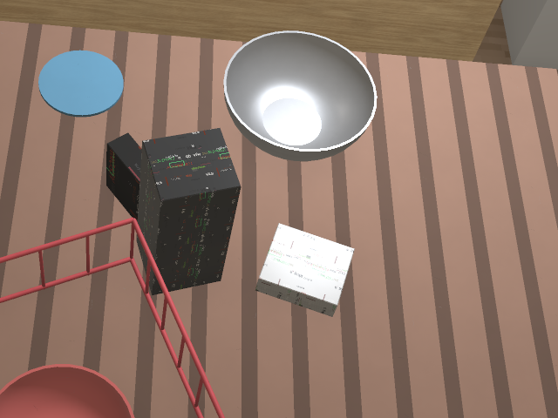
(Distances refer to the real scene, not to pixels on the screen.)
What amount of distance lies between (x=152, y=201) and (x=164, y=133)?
0.813 feet

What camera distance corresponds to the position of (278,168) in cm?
117.9

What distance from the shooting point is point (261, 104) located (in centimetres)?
122.2

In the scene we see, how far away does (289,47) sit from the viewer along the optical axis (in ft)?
4.023

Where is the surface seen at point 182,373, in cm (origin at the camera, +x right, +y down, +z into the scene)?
(-10.0, 17.0, 101.2)

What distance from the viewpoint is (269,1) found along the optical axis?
159.4 centimetres

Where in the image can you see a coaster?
(80, 84)

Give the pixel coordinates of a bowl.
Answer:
[299, 95]

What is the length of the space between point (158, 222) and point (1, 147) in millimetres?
299

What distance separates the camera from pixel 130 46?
1.248m

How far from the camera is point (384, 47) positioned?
169.3cm

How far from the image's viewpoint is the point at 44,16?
161.2cm

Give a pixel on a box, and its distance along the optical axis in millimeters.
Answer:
(187, 207), 929 millimeters

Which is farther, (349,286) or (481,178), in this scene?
(481,178)

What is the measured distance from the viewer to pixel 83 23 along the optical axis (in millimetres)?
1628

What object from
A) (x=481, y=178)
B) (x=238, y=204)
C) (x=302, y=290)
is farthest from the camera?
(x=481, y=178)

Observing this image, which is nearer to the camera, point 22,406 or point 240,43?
point 22,406

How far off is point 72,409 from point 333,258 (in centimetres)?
32.5

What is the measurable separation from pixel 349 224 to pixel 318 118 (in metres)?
0.154

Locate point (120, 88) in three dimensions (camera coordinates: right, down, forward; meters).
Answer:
(-0.195, -0.149, 1.204)
